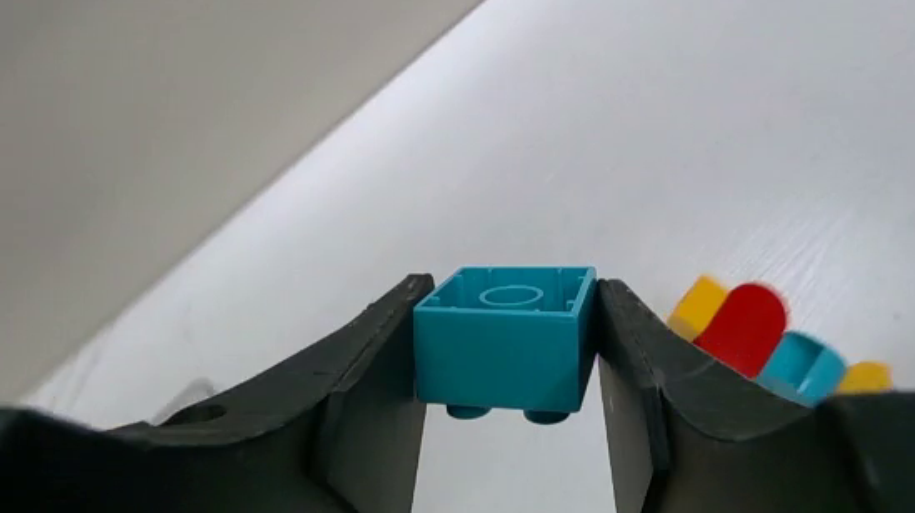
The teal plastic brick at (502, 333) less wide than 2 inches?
yes
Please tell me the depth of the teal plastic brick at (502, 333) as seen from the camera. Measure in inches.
approx. 4.6 inches
